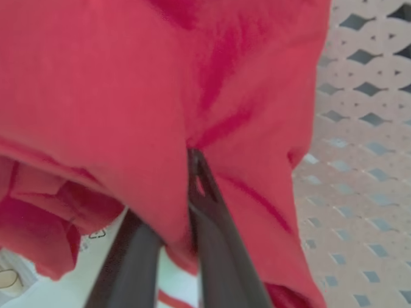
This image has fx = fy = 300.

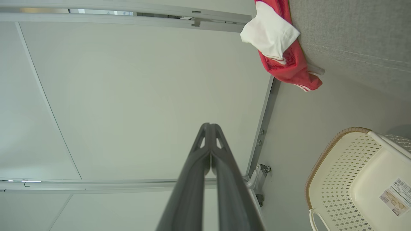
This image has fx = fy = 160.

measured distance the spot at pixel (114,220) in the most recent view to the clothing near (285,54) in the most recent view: 103.4 centimeters
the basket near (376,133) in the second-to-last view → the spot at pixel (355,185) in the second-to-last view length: 2.7 centimeters
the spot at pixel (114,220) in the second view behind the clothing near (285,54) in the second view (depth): 51.9 centimeters
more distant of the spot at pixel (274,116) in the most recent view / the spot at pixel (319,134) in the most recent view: the spot at pixel (274,116) in the most recent view
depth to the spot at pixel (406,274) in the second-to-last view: 13.0 centimeters
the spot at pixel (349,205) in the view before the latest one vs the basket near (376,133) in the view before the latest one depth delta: 2.3 centimeters
